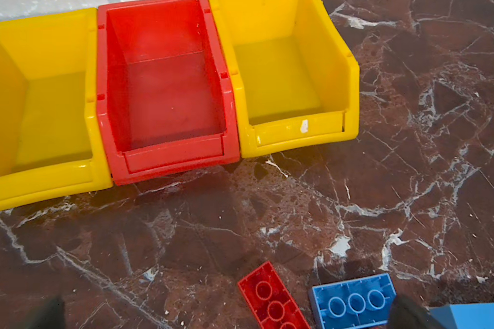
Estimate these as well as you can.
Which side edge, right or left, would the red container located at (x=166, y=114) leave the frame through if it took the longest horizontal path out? right
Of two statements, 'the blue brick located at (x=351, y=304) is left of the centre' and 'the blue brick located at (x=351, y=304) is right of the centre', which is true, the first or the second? the second
